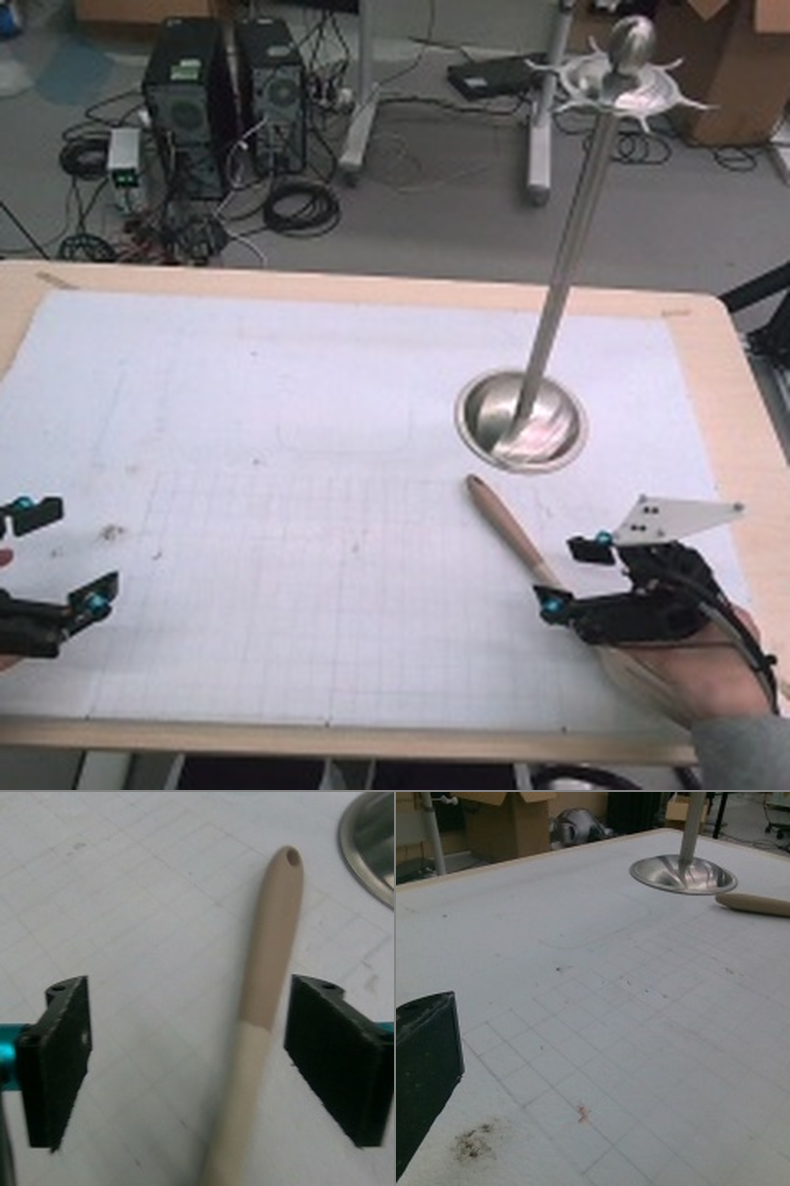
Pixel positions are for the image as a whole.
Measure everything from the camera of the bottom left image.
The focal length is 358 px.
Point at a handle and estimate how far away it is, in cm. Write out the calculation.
Pixel: (266, 971)
Endpoints: (238, 1014), (273, 1022)
Span in pixels = √((273 - 238)² + (1022 - 1014)²) = 36 px
True span ≈ 1.7 cm
Depth = focal length × true span / span in pixels = 358 × 1.7 / 36 = 16.9 cm
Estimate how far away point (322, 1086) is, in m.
0.080
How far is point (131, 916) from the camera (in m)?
0.209
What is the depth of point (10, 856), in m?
0.251
